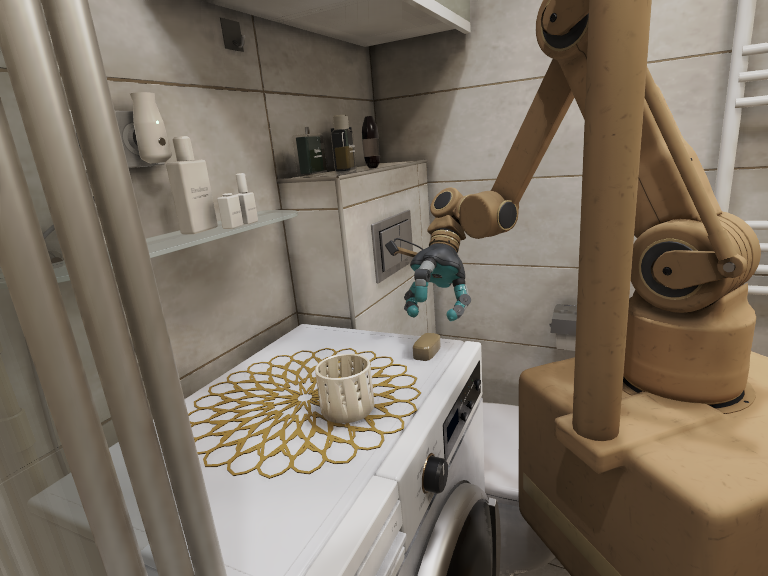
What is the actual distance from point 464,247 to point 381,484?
3.179 ft

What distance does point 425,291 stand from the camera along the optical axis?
32.39 inches

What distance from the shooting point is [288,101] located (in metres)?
1.053

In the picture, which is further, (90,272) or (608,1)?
(608,1)

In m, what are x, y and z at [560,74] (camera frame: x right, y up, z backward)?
(0.270, 0.327, -0.708)

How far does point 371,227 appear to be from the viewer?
110.0cm

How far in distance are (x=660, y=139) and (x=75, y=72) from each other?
24.20 inches

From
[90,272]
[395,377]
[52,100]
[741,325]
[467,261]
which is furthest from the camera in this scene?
[467,261]

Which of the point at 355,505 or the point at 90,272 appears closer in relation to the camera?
the point at 90,272

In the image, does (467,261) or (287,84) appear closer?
(287,84)

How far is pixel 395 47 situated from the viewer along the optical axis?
1.323 m

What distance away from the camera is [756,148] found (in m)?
1.033

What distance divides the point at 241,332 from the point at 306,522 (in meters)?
0.536

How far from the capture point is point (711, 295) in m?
0.550

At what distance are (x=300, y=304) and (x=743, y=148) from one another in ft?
3.525

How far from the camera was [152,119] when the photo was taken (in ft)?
2.263

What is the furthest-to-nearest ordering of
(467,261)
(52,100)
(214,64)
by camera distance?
(467,261)
(214,64)
(52,100)

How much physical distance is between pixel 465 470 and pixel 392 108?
103.0 cm

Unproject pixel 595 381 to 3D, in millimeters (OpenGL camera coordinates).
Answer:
(238, -105, -520)

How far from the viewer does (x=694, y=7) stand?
1.008 m

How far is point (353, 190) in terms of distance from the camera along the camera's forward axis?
102.2cm

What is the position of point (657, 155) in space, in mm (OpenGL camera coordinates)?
(344, 167, -582)

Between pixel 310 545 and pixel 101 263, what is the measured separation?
0.359 metres
